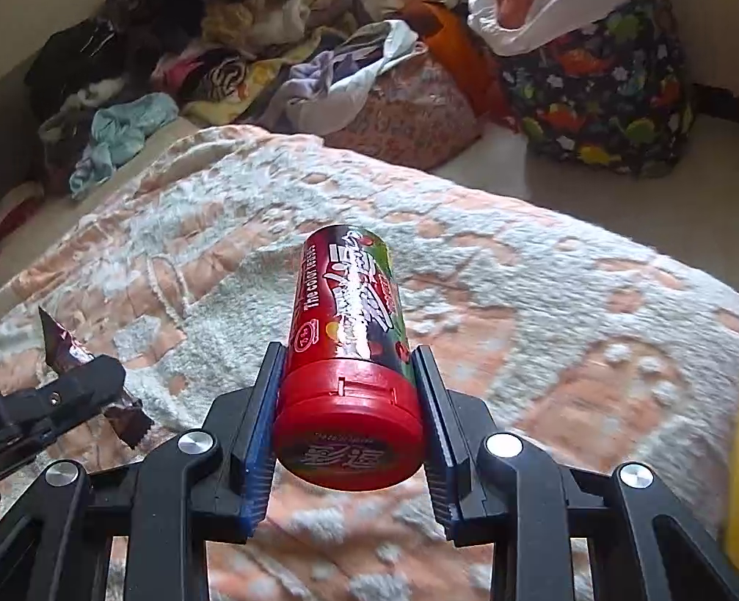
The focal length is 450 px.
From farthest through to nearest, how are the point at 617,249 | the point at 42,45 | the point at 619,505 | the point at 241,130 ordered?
the point at 42,45 > the point at 241,130 > the point at 617,249 > the point at 619,505

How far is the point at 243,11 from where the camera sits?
50.58 inches

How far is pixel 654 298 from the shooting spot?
0.189 meters

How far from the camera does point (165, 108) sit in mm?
1232

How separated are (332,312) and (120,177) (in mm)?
1105

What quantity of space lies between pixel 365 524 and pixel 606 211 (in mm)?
958

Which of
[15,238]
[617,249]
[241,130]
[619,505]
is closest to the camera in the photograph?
[619,505]

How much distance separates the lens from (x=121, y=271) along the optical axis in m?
0.445

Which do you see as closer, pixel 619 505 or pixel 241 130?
pixel 619 505

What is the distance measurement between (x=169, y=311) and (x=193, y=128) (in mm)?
982

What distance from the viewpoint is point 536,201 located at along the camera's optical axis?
1032 mm

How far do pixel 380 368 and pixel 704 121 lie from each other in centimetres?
132.6

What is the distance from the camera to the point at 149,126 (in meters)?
1.140

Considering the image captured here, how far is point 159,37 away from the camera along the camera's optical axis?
4.151 ft

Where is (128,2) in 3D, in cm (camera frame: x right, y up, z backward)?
(-90.0, 108.5, -122.6)

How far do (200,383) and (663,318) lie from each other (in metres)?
0.260

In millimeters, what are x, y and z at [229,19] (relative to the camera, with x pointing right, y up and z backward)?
(-485, 963, -1285)

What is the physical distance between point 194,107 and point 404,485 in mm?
1555

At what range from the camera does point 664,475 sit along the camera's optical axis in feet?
0.455

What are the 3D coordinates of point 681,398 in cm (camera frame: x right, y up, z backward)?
(13.2, -4.6, -15.5)

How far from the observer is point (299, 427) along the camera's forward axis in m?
0.088

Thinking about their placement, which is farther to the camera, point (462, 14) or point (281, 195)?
point (462, 14)

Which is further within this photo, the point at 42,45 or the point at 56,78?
the point at 42,45
